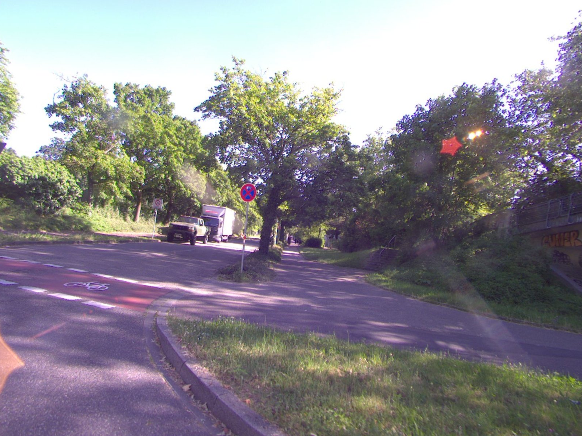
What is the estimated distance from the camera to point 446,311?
395 inches

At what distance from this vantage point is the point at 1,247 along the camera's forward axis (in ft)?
37.2

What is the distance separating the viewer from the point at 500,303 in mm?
12394

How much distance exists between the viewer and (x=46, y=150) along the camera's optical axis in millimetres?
46199

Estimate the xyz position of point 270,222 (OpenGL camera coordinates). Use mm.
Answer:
(-1176, -253, -20354)

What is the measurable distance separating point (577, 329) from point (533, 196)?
1816 centimetres

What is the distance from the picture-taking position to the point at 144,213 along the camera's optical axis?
36.3 meters

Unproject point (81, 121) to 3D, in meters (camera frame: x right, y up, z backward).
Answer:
(-14.57, 6.46, -24.55)

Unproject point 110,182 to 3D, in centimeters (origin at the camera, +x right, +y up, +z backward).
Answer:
(-1202, 227, -2347)

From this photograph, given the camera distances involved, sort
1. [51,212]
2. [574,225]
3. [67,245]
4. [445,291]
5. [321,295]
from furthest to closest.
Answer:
1. [51,212]
2. [574,225]
3. [67,245]
4. [445,291]
5. [321,295]

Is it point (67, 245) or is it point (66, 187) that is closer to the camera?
point (67, 245)

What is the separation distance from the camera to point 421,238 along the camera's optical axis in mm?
20135

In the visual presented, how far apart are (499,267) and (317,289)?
30.4ft

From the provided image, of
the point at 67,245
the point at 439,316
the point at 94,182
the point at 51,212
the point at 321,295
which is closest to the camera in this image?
the point at 439,316

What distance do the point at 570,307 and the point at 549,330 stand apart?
12.7ft

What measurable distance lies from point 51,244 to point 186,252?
22.4 ft

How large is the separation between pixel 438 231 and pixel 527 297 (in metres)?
9.20

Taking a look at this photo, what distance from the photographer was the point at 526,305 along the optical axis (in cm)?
1202

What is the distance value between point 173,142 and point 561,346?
28430 millimetres

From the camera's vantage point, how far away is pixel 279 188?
1998 centimetres

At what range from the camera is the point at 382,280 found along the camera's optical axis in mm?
15051

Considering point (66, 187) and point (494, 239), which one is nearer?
point (494, 239)

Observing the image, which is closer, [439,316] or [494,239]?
[439,316]
